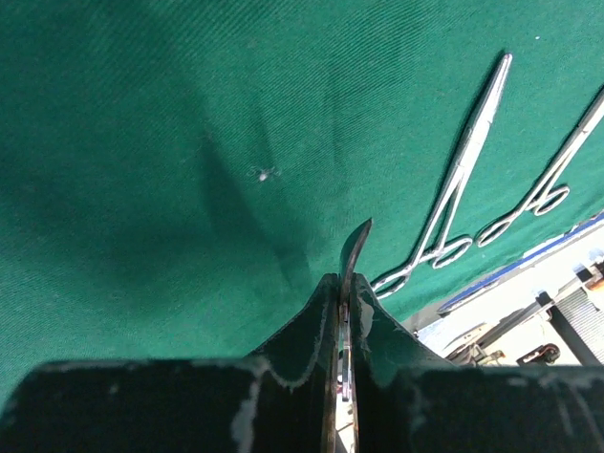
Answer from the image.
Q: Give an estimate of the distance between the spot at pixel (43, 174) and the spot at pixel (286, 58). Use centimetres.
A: about 4.7 centimetres
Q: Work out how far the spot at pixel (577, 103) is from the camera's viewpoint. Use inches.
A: about 5.8 inches
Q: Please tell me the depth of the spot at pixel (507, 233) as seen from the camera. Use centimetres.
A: about 25.7 centimetres
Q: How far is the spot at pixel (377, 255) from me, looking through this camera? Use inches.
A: about 7.2 inches
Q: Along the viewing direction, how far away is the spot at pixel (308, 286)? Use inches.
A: about 6.9 inches
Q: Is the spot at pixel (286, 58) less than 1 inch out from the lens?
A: no
